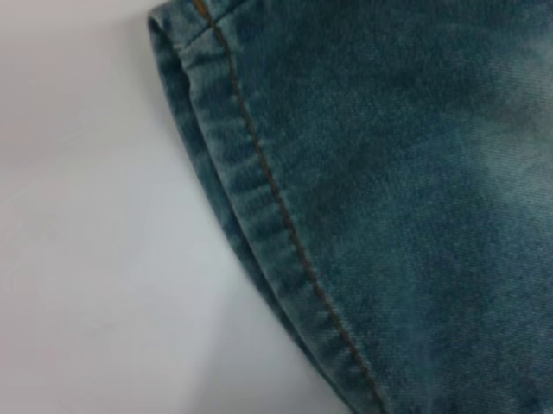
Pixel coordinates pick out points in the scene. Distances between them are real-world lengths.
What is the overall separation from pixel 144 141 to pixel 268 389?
99 mm

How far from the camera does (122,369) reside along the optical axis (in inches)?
7.47

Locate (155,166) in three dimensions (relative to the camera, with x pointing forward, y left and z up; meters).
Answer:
(0.188, 0.041, 0.015)

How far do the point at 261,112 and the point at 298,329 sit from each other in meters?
0.078

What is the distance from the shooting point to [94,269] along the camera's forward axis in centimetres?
18.9

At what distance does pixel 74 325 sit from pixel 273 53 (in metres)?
0.120

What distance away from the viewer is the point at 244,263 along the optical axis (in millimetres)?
188

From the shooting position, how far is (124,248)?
0.189 meters

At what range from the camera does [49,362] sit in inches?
7.49

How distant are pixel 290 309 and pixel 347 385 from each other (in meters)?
0.033

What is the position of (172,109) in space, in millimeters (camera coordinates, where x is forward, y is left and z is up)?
(188, 35, 36)

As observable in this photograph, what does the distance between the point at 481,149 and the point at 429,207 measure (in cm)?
2.7

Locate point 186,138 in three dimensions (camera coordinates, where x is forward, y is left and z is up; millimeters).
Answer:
(188, 30, 26)

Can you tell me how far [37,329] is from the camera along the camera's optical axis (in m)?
0.190

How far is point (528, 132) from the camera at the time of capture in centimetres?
18.3

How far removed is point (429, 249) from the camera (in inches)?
7.20

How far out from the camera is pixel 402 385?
18.1 centimetres

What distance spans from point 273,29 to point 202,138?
1.78 inches
